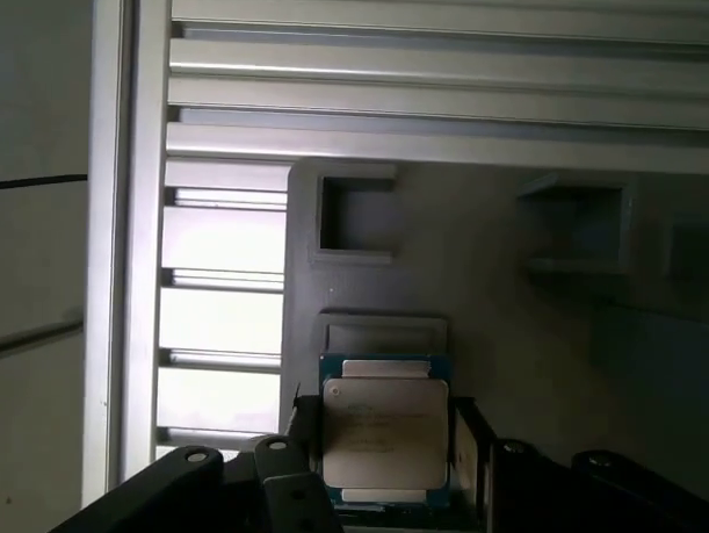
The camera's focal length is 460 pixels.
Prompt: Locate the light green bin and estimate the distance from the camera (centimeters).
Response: Light green bin not found

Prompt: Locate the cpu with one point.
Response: (385, 434)

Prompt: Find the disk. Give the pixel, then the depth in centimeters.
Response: Not in this picture

